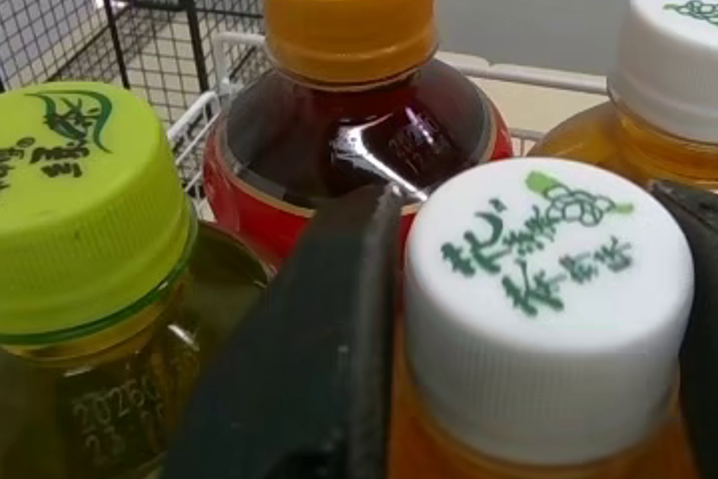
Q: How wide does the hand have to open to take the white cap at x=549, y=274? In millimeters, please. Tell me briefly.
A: The white cap at x=549, y=274 measures 28 mm across.
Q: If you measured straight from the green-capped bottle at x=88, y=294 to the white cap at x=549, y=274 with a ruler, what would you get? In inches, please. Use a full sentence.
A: The 3D distance between the green-capped bottle at x=88, y=294 and the white cap at x=549, y=274 comes to 2 in.
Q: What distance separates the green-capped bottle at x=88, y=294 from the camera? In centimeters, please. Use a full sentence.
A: From the viewpoint of this photo, the green-capped bottle at x=88, y=294 is 9 cm away.
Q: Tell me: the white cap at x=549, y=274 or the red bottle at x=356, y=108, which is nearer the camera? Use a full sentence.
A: Between the white cap at x=549, y=274 and the red bottle at x=356, y=108, the one more in the foreground is the white cap.
